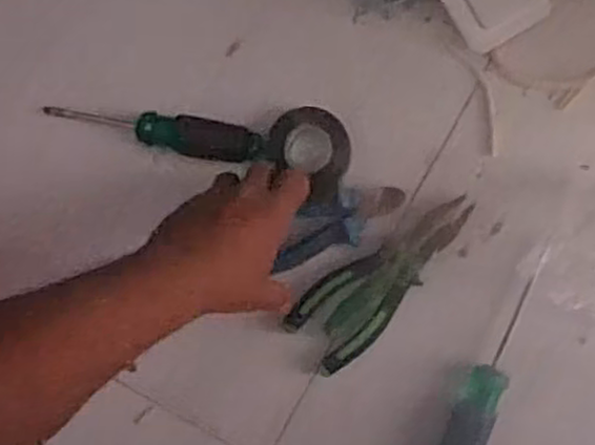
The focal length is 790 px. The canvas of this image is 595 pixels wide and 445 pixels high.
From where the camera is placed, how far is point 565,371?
0.600m

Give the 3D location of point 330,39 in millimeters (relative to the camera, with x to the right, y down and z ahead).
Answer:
(29, -150, 651)

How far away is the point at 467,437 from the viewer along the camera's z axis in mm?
604

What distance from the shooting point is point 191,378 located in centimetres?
65.1

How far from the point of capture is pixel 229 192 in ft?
1.853

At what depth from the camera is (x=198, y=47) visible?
679 millimetres

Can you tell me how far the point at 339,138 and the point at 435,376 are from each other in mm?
210

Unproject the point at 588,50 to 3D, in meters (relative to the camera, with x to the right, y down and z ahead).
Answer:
(0.237, -0.141, 0.620)

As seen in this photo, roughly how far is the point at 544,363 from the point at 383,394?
0.444 ft

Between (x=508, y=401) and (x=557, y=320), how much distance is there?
0.249 feet

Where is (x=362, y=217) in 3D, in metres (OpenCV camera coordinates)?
(0.052, -0.003, 0.617)

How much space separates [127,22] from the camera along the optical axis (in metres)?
0.695

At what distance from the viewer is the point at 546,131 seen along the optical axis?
2.030ft

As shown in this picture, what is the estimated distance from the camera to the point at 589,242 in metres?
0.596

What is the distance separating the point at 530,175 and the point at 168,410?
0.347 m

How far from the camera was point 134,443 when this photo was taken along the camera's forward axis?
641 mm

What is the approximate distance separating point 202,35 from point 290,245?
20.0cm
